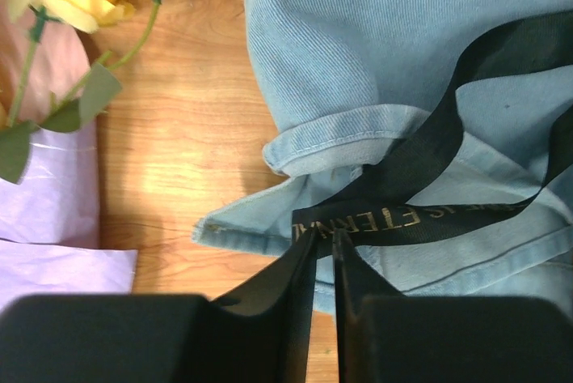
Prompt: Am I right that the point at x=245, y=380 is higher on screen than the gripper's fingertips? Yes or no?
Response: No

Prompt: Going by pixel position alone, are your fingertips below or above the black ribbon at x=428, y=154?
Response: Below

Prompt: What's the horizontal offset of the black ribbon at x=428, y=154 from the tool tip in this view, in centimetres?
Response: Right 4.1 cm

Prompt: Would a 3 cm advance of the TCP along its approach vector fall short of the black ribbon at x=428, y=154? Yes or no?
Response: No

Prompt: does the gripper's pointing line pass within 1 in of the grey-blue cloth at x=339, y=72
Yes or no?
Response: No

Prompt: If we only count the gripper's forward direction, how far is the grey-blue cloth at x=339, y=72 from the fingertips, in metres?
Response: 0.041 m

